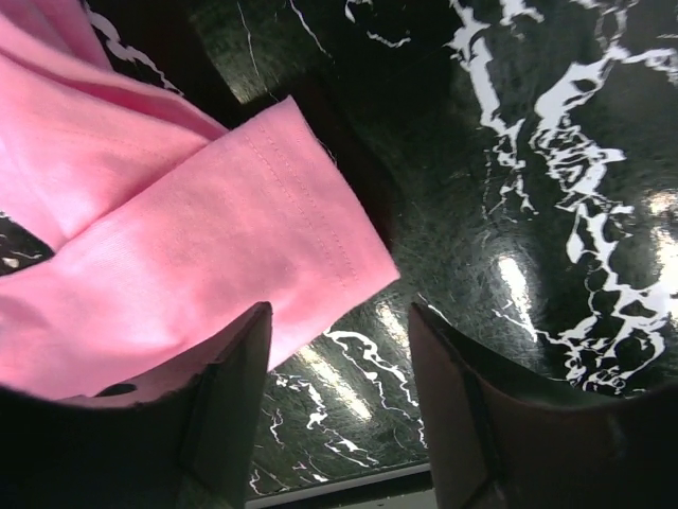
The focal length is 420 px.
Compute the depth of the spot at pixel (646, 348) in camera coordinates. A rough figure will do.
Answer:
214 millimeters
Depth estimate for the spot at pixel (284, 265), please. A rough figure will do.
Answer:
165 millimeters
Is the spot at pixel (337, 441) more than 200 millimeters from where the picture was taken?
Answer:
Yep
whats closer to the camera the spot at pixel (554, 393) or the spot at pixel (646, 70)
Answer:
The spot at pixel (554, 393)
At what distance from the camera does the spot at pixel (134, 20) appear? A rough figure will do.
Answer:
133 millimeters
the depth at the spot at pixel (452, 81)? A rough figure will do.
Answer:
140 millimeters
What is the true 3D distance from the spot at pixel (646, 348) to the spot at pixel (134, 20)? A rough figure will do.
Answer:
270 millimeters
